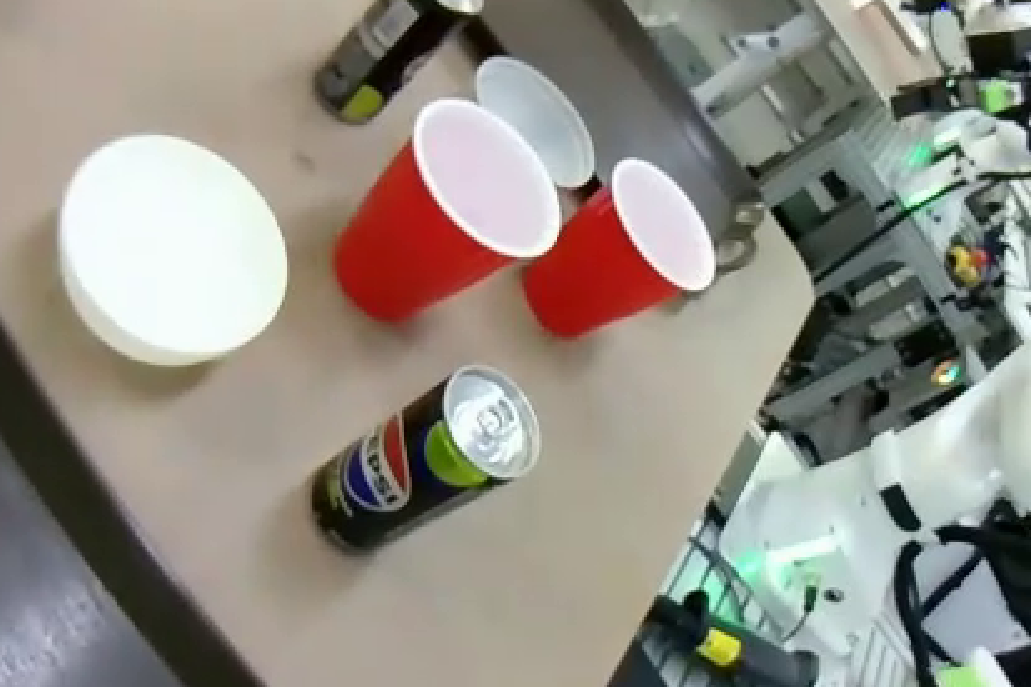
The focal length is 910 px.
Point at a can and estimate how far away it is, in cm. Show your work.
Location: (468, 438)
Edges: (399, 414), (447, 510)
Apparent size = √((447 - 399)² + (510 - 414)²) = 107 px
Actual size ≈ 4.6 cm
Depth = focal length · actual size / apparent size = 910 · 4.6 / 107 = 39.1 cm
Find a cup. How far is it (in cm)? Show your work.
Location: (463, 208)
Edges: (393, 321), (516, 133)
Apparent size = √((516 - 393)² + (321 - 133)²) = 225 px
Actual size ≈ 12.6 cm
Depth = focal length · actual size / apparent size = 910 · 12.6 / 225 = 51.0 cm
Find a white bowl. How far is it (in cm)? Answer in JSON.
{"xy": [173, 251], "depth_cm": 36.8}
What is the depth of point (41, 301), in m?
0.346
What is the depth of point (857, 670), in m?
1.012
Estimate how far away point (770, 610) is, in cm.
90.2
